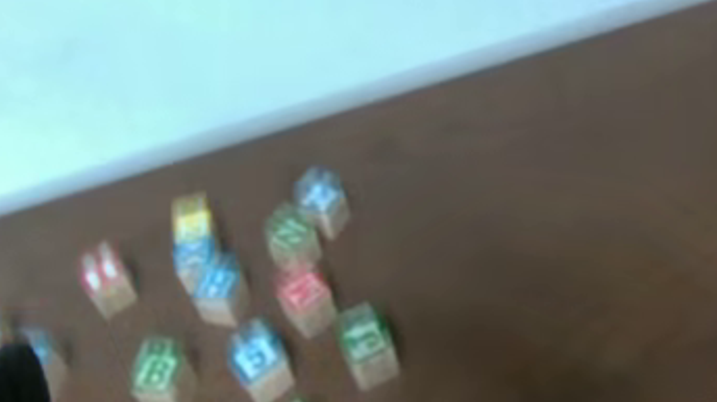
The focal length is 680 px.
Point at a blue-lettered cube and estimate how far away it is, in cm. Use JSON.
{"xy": [259, 361], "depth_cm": 44.2}
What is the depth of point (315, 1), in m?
0.621
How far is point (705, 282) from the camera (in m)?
0.462
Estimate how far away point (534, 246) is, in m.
0.513
